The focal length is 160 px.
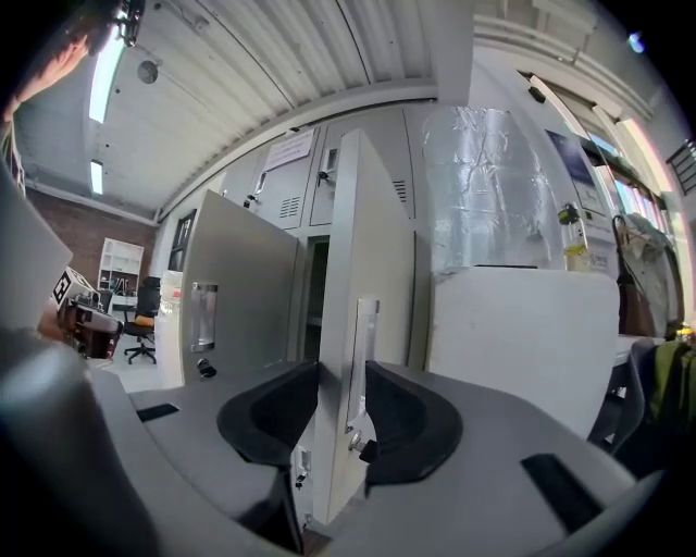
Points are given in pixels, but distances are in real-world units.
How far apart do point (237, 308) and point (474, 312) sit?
414 mm

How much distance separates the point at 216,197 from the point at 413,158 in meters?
0.438

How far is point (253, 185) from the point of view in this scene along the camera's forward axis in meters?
0.547

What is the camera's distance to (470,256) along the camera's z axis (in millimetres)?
334

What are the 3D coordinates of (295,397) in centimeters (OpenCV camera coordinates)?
(-2.7, 6.4, 7.5)

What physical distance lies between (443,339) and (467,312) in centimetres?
6.1

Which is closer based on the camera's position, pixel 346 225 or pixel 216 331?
pixel 346 225

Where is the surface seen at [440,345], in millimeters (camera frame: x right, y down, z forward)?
(163, 115, 248)

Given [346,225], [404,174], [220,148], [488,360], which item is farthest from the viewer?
[220,148]

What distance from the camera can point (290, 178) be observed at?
18.72 inches

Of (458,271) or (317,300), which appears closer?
(458,271)

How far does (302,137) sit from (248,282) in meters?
0.576

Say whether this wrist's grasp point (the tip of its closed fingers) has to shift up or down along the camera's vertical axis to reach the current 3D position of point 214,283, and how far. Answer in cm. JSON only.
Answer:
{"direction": "up", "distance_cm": 4.5}

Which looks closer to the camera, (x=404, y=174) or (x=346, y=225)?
(x=346, y=225)

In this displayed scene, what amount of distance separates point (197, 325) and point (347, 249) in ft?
0.856

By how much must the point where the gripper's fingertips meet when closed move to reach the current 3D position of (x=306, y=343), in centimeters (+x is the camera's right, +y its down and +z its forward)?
(-9.7, 11.5, 29.8)

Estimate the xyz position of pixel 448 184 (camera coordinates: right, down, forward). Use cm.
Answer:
(27.9, -25.7, 36.9)

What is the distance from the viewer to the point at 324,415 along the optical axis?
9.7 centimetres

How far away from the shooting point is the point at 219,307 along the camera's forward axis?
23.2 cm

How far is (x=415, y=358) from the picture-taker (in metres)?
0.285

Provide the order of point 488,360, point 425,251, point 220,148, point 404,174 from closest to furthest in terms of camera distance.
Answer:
point 488,360 < point 425,251 < point 404,174 < point 220,148

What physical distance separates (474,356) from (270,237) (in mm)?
456

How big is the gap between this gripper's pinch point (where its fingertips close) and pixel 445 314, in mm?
226

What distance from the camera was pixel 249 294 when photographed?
0.294 meters

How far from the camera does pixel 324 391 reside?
97 millimetres

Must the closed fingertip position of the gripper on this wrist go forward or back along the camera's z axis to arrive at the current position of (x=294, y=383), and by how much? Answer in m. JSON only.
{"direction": "back", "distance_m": 0.030}

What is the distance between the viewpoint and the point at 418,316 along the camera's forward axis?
0.973 feet
